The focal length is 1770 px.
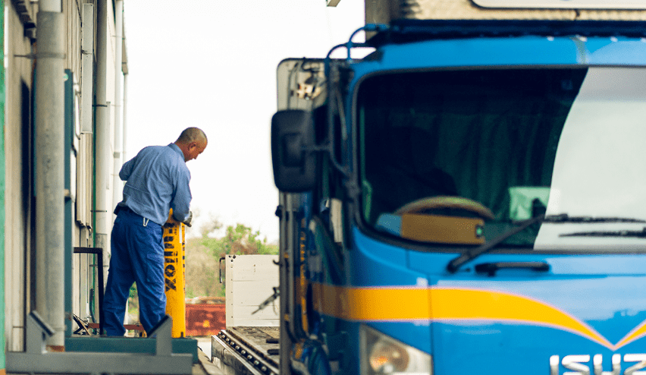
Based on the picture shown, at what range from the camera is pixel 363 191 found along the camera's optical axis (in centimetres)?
775

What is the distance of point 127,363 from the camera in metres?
11.8

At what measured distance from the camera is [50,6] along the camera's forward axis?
13002 mm

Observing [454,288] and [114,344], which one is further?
[114,344]

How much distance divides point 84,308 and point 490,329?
21.8m

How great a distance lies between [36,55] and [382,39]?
4853mm

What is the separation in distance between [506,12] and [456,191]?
1.10 metres

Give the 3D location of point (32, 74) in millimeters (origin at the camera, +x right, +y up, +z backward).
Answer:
(-2380, 928, -14473)

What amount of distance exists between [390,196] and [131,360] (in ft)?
14.8

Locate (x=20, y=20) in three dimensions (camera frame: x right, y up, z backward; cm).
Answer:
(-234, 129, -1366)

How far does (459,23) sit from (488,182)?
0.97 m

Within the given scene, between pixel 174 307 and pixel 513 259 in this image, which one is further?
pixel 174 307

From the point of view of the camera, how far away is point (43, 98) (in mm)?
12744

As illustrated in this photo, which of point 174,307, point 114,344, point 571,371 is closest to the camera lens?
point 571,371

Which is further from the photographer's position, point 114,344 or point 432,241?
point 114,344

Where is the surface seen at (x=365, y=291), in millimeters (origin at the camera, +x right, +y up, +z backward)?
(176, -433, -7390)

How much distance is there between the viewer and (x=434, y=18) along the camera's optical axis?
818 cm

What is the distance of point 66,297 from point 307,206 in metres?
6.27

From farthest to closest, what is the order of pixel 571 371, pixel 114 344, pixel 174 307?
1. pixel 174 307
2. pixel 114 344
3. pixel 571 371

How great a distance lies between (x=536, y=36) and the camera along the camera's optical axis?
816cm

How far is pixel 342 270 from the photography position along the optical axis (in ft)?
25.4

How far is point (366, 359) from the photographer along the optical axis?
732cm

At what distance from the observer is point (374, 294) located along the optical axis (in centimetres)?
734
